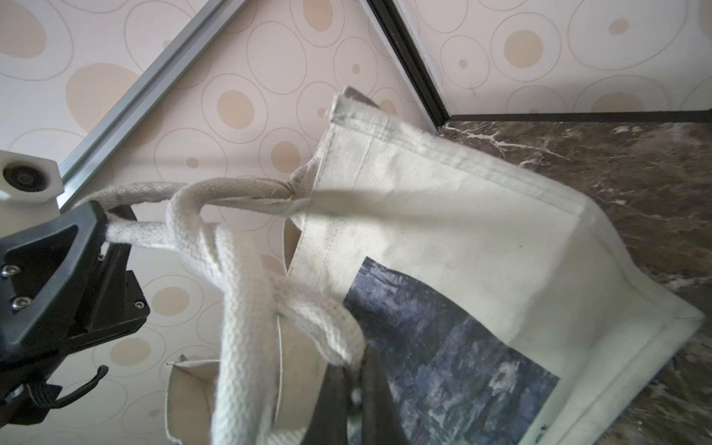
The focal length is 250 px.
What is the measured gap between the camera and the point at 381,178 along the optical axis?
0.153 m

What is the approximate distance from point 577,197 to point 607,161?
11.44 inches

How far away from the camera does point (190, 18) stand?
36.9 centimetres

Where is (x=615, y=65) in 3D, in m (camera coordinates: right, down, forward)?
(0.341, -0.190, 0.325)

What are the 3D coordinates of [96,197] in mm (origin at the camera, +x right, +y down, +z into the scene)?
(-169, -14, 161)

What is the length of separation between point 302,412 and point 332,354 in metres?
0.059

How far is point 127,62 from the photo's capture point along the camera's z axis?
1.150ft

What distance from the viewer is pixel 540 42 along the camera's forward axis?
36.5cm

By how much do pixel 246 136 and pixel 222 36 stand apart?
14.2 cm

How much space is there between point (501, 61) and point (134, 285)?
574 mm

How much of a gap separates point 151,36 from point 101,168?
7.57 inches

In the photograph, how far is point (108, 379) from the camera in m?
0.456

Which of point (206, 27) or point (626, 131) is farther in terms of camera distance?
point (206, 27)

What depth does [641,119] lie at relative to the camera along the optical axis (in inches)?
12.73

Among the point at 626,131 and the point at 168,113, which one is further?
the point at 168,113

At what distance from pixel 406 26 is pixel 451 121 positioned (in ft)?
0.671

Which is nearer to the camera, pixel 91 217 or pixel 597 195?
pixel 91 217

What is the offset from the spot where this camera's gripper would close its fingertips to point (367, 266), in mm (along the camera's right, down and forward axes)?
(9, -21, 76)

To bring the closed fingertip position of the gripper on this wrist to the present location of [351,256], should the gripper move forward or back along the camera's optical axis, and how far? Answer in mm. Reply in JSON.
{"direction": "forward", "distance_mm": 80}

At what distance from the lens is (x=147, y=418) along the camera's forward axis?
512 mm

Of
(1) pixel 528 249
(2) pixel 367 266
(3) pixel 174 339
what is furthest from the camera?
(3) pixel 174 339

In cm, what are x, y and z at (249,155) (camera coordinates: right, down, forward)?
(-19.7, -11.3, 46.1)

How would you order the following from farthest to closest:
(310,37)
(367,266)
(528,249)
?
(310,37) > (367,266) > (528,249)

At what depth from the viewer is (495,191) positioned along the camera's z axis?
5.24 inches

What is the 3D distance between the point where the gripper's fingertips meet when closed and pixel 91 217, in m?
0.162

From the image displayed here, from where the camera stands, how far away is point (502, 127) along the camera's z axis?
18.00 inches

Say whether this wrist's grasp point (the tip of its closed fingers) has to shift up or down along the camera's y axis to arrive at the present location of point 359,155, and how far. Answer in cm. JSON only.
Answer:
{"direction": "up", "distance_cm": 8.7}
